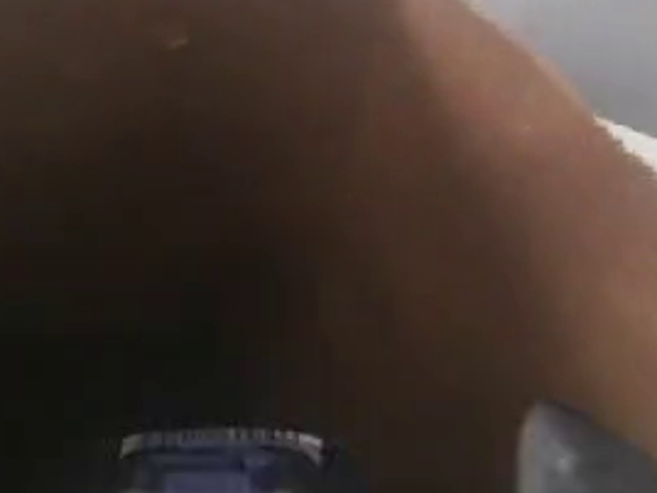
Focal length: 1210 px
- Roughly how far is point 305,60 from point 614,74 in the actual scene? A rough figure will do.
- Approximately 41 centimetres
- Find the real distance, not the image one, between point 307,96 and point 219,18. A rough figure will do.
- Approximately 2 centimetres
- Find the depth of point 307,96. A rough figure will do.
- Approximately 20 centimetres
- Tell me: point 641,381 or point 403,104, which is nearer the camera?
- Point 641,381
